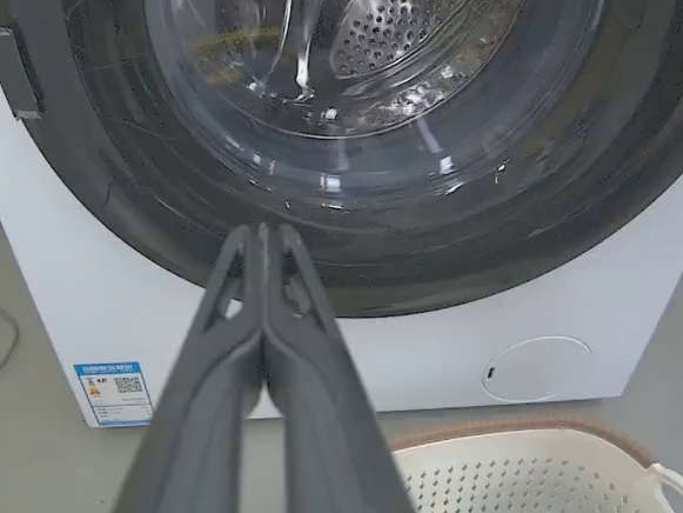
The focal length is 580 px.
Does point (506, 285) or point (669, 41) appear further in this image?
point (506, 285)

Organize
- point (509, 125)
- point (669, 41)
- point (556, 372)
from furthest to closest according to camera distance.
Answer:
1. point (556, 372)
2. point (509, 125)
3. point (669, 41)

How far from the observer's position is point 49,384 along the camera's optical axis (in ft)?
2.386

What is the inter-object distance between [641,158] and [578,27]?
0.103m

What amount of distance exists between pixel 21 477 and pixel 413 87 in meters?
0.597

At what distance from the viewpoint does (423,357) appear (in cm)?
61.1

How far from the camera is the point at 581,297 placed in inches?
22.59

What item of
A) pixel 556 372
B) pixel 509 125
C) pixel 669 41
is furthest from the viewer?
pixel 556 372

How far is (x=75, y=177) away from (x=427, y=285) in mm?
283

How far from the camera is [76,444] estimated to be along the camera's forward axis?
2.178ft

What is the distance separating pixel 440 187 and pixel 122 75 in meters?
0.258

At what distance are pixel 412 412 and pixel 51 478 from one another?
1.361ft

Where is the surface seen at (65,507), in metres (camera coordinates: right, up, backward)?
(-0.299, -0.273, -0.610)

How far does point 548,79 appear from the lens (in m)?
0.434

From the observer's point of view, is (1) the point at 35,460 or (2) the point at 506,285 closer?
(2) the point at 506,285

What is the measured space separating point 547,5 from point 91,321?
0.472 metres

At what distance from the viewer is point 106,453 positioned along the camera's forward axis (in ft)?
2.156

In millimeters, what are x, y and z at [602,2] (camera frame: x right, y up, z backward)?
(176, 172, -392)

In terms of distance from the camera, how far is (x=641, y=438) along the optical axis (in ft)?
2.254

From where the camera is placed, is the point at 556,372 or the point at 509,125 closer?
the point at 509,125

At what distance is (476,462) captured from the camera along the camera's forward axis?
0.541 metres

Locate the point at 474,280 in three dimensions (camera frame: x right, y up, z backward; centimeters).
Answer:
(10.4, -1.9, -47.5)

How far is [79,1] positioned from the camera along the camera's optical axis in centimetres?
33.2
